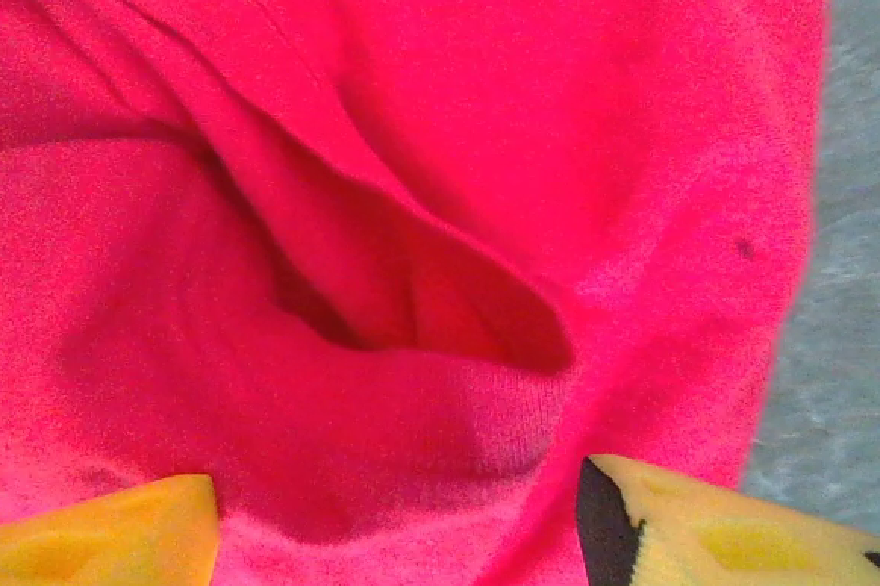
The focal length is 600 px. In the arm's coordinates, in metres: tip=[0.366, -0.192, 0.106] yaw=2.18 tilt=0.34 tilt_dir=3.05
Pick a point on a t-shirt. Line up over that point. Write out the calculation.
T-shirt: at (367, 214)
Where the gripper would land: (379, 446)
Offset right in the image: about 0.005 m (measured in the arm's xy plane; from this camera angle, the point appears left of the landing spot)
Offset up in the image: about 0.038 m
Image right, in the arm's axes = (cos(yaw), sin(yaw)) = (cos(2.18), sin(2.18)) = (-0.572, 0.820)
Image up, in the arm's axes = (-sin(yaw), cos(yaw)) = (-0.820, -0.572)
Move = offset right * image right + offset up * image up = 0.005 * (-0.572, 0.820) + 0.038 * (-0.820, -0.572) = (-0.034, -0.018) m
Target = tip + move = (0.366, -0.192) + (-0.034, -0.018) = (0.332, -0.210) m
Length of the move = sqrt((-0.034)^2 + (-0.018)^2) = 0.038 m
Already lined up (within 0.02 m)? 0.038 >= 0.02, so no
